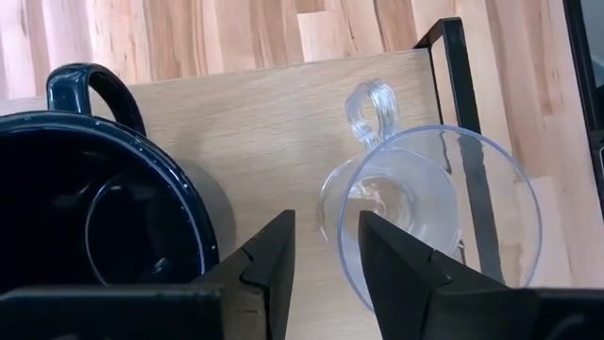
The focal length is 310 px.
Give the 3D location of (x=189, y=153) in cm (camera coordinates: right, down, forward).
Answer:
(-6.9, -1.2, 18.3)

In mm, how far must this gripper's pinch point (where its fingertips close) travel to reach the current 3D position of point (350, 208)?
79

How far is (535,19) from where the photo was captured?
1.184ft

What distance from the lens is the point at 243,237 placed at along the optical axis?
0.183 m

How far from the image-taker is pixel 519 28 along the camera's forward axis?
0.359 metres

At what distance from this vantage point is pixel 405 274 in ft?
0.224

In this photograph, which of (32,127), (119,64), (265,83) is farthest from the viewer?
(119,64)

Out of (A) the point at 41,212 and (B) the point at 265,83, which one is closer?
(A) the point at 41,212

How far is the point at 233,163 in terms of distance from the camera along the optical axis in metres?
0.185

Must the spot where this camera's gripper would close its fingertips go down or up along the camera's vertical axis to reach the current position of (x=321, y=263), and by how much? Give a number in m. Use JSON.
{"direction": "down", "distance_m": 0.035}

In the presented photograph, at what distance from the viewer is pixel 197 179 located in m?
0.183

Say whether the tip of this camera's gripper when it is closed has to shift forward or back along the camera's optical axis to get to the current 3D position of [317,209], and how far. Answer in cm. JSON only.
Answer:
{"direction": "forward", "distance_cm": 7.7}

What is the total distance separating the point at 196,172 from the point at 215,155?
1.5cm

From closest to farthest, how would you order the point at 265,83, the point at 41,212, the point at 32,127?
the point at 32,127 < the point at 41,212 < the point at 265,83

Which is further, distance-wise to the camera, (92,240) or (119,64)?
(119,64)

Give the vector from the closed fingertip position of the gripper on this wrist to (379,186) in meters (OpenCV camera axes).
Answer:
(0.035, -0.011, 0.072)

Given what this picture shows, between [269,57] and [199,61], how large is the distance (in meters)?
0.077

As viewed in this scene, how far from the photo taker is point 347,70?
192 millimetres

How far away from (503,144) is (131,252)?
38.1 cm

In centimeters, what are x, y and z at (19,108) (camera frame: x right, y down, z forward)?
(-16.8, -3.8, 17.9)

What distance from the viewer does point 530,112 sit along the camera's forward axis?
354 millimetres

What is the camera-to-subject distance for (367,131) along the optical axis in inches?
7.38

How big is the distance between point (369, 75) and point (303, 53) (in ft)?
0.574

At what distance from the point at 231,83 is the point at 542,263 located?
15.15 inches

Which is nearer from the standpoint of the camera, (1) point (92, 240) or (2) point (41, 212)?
(2) point (41, 212)

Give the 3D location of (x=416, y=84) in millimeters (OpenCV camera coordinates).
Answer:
(72, -56, 194)

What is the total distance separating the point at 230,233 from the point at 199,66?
0.753 feet
